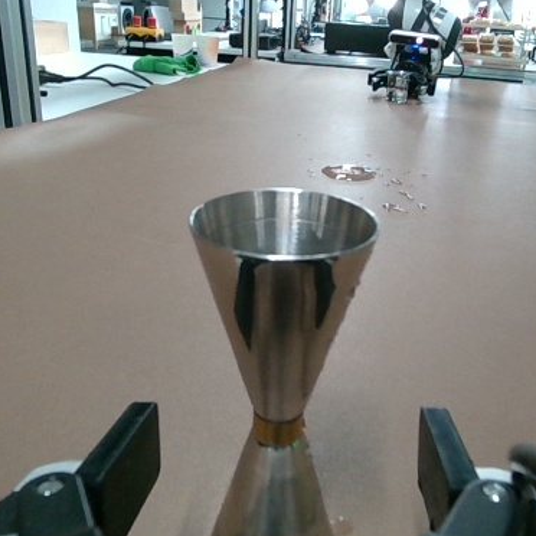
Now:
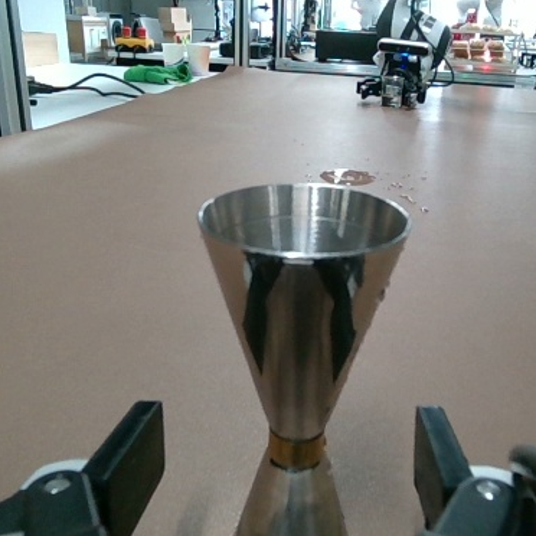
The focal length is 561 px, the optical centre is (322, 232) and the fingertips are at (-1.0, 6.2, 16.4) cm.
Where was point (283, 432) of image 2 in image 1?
[266, 414]
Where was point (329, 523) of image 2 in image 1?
[306, 498]
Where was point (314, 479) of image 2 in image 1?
[294, 457]
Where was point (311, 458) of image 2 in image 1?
[291, 438]
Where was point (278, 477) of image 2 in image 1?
[261, 456]
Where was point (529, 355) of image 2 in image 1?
[519, 352]
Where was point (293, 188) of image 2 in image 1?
[277, 193]
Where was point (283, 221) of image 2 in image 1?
[267, 223]
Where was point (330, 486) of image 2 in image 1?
[308, 464]
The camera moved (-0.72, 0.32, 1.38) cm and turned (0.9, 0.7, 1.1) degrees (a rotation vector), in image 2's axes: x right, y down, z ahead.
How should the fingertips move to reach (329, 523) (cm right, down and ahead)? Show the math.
Match in image 1: (306, 498)
Lens distortion: small
Without the rotation = (306, 498) rotated by (-0.9, -0.7, -1.1) degrees = (304, 509)
Disparity in x = 304 - 329 = -25 px
Pixels from centre = 304 - 322 = -18 px
Depth = (focal length · move right - pixels from centre · move ahead) / disparity = (561 · (-0.72) - (-18) · 1.38) / (-25) = (-403.92 - (-24.84)) / (-25) = -379.08 / (-25) = 15.2 cm
Right of the camera = (x - centre x) · depth / focal length = (329 - 322) · 15.2 / 561 = 0.2 cm
Down from the camera = (y - centre y) · depth / focal length = (523 - 232) · 15.2 / 561 = 7.9 cm
From the fingertips = (right, down, depth) - fingertips = (0.2, 7.9, 15.2) - (-1.0, 6.2, 16.4) = (1.2, 1.7, -1.2) cm
Would the fingertips close on that exact spot? maybe
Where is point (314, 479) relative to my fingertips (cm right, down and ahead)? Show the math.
Match in image 1: (294, 457)
Lens distortion: small
Without the rotation = (294, 457) rotated by (-0.9, -0.7, -1.1) degrees = (291, 468)
Disparity in x = 291 - 314 = -23 px
Pixels from centre = 291 - 322 = -31 px
Depth = (focal length · move right - pixels from centre · move ahead) / disparity = (561 · (-0.72) - (-31) · 1.38) / (-23) = (-403.92 - (-42.78)) / (-23) = -361.14 / (-23) = 15.7 cm
Right of the camera = (x - centre x) · depth / focal length = (314 - 322) · 15.7 / 561 = -0.2 cm
Down from the camera = (y - centre y) · depth / focal length = (479 - 232) · 15.7 / 561 = 6.9 cm
From the fingertips = (right, down, depth) - fingertips = (-0.2, 6.9, 15.7) - (-1.0, 6.2, 16.4) = (0.8, 0.7, -0.7) cm
Would the fingertips close on that exact spot? yes
